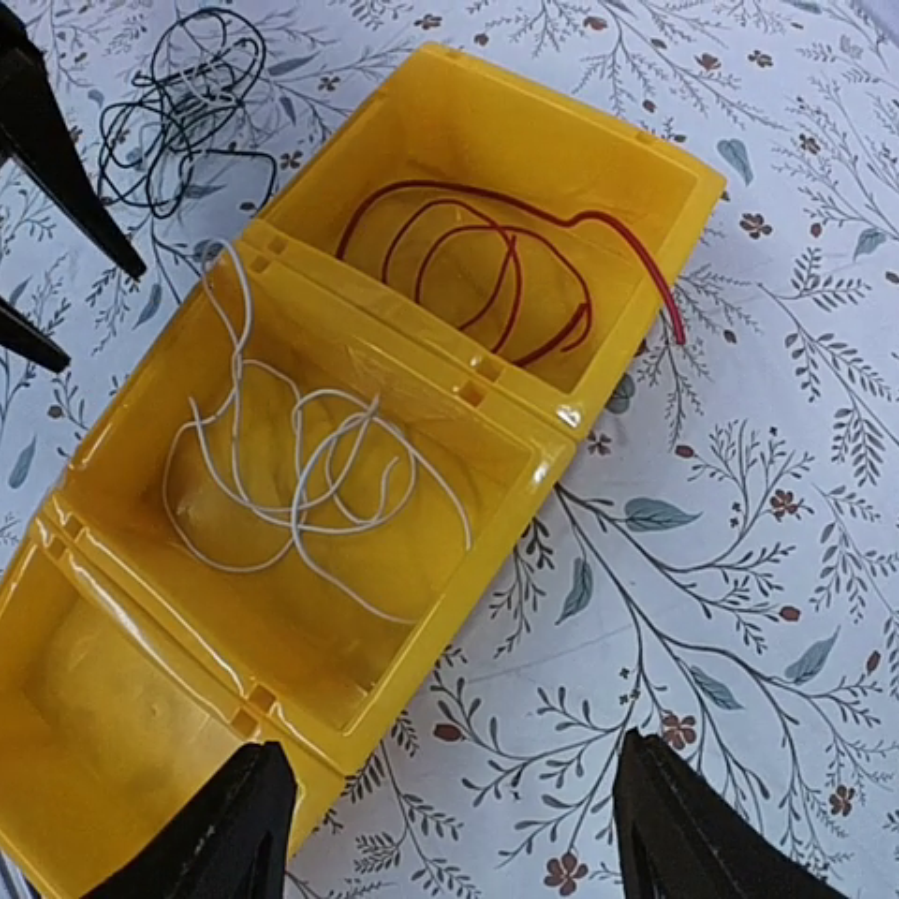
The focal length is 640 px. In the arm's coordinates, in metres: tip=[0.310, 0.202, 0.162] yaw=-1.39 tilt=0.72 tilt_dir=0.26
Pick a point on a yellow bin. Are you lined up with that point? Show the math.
Yellow bin: pixel (120, 665)
Where the gripper would land if lowered straight down: (475, 681)
Error right in the image ≈ -0.158 m
Error up in the image ≈ 0.001 m
Image right, in the arm's axes = (cos(yaw), sin(yaw)) = (cos(-1.39), sin(-1.39)) = (0.180, -0.984)
Image up, in the arm's axes = (-sin(yaw), cos(yaw)) = (0.984, 0.180)
Move = error right × image right + error up × image up = -0.158 × (0.180, -0.984) + 0.001 × (0.984, 0.180) = (-0.027, 0.156) m
Goal = tip + move = (0.310, 0.202) + (-0.027, 0.156) = (0.283, 0.358) m
Length of the move = √((-0.027)² + 0.156²) = 0.158 m
Lined up (within 0.02 m)? 0.158 ≥ 0.02, so no
